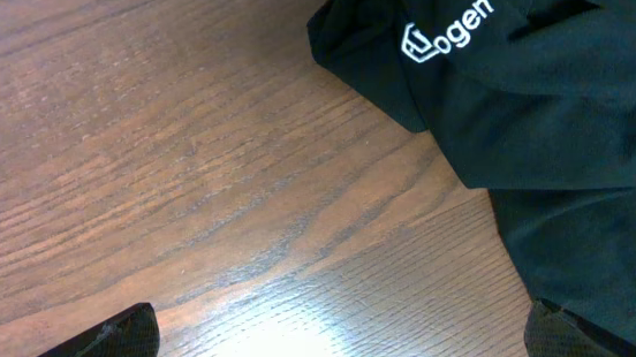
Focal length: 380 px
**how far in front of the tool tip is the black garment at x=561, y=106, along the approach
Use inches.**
approx. 5.4 inches

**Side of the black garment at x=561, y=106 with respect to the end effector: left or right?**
right

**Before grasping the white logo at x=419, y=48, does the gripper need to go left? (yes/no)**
no

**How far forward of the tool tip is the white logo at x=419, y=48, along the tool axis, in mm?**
approx. 144 millimeters

